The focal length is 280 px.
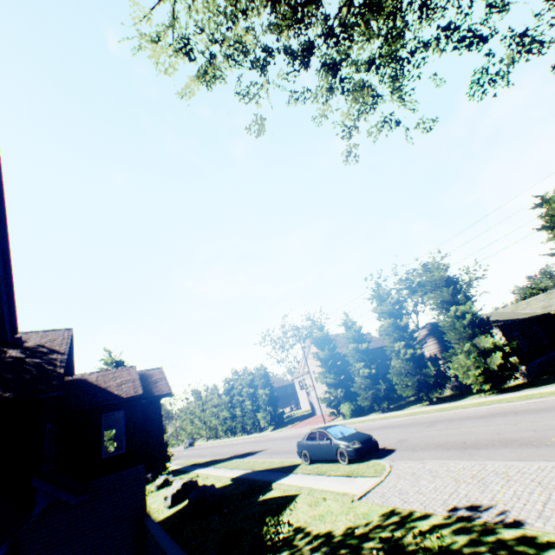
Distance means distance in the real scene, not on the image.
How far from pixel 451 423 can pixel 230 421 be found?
51.0m

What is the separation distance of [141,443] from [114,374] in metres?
4.89

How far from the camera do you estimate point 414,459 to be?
11164 millimetres

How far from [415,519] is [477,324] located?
1880 centimetres

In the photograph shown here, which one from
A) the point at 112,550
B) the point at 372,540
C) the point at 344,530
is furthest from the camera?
the point at 112,550

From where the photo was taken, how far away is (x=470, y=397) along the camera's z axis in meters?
21.6

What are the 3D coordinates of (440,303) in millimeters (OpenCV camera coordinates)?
(13275, 2089, 22656)

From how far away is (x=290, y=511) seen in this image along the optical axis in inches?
380

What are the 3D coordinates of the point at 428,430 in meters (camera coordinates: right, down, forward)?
(8.26, 8.36, 15.15)

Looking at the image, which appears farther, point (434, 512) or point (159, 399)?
point (159, 399)

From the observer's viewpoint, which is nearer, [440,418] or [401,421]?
[440,418]

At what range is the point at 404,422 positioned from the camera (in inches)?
766

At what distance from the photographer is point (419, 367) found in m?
25.7

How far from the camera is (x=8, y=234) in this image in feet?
14.6

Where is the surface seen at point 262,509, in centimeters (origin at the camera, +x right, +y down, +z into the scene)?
(-59, 896, 1072)

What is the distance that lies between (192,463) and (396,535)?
32.3 metres

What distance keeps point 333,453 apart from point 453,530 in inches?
328

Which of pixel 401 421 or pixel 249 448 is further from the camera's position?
pixel 249 448

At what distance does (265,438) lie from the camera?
120 ft

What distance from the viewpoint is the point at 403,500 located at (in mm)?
7918

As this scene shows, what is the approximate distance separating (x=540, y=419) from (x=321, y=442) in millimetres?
9480

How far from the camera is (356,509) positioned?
8.29 m

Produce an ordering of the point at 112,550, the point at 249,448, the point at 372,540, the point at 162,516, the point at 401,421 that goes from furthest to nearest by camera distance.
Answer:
the point at 249,448, the point at 401,421, the point at 162,516, the point at 112,550, the point at 372,540
